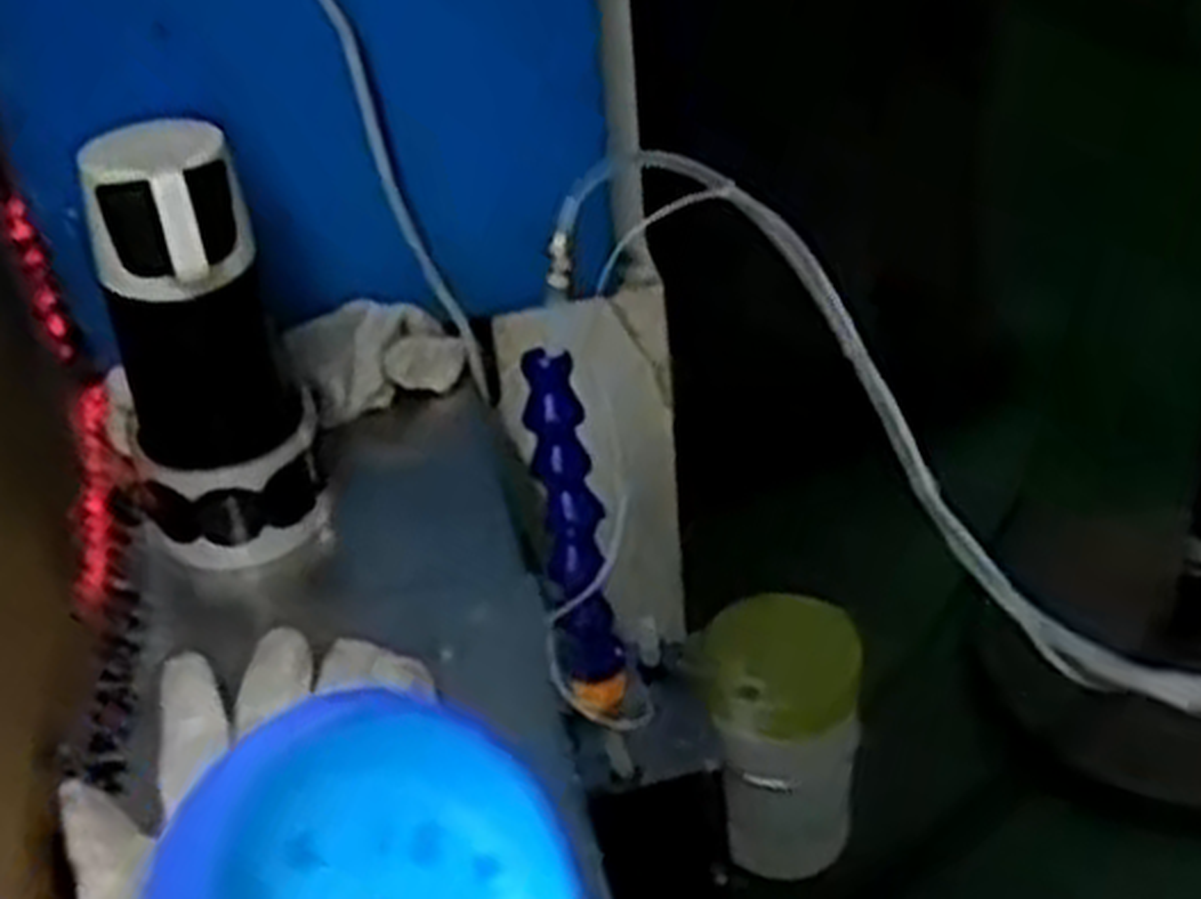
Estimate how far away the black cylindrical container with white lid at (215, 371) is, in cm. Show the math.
Endpoints: (147, 119), (259, 567)
Real span ≈ 20.4 cm
Span in pixels = sqrt((259 - 147)^2 + (567 - 119)^2) = 462 px
Focal length ≈ 1590 px
Depth = focal length * real span / span in pixels = 1590 * 20.4 / 462 = 70.2 cm
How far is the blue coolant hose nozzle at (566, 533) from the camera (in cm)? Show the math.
Endpoints: (543, 348), (598, 682)
Real span ≈ 13.8 cm
Span in pixels = sqrt((598 - 543)^2 + (682 - 348)^2) = 338 px
Depth = focal length * real span / span in pixels = 1590 * 13.8 / 338 = 64.9 cm
